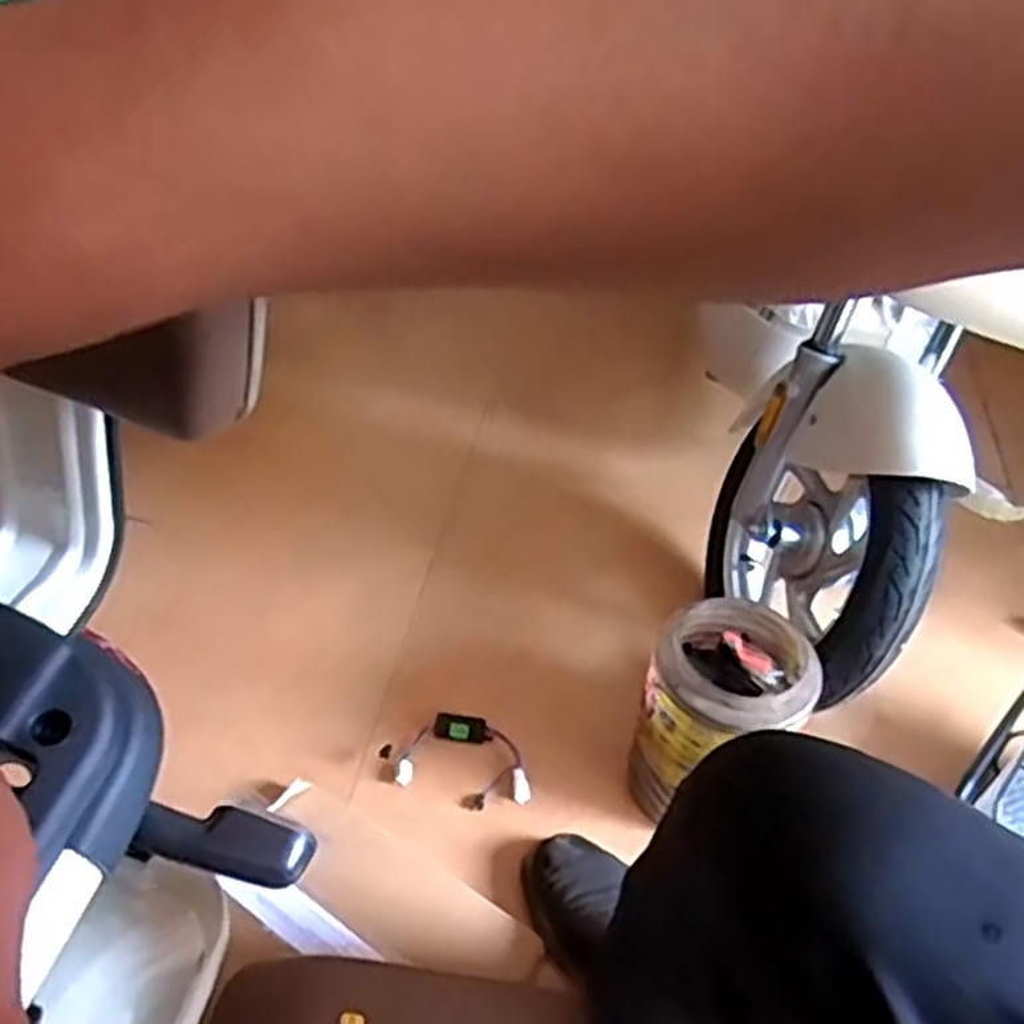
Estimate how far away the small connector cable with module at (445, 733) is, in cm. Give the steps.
Opposite edges: (380, 748), (531, 798)
Physical size ≈ 17.3 cm
Size in the image = √((531 - 380)² + (798 - 748)²) = 159 px
Focal length ≈ 950 px
Depth = focal length × physical size / size in the image = 950 × 17.3 / 159 = 103.4 cm
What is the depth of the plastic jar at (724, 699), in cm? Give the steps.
Opposite edges: (627, 781), (817, 655)
Physical size ≈ 23.3 cm
Size in the image = √((817 - 627)² + (781 - 655)²) = 228 px
Depth = focal length × physical size / size in the image = 950 × 23.3 / 228 = 97.1 cm
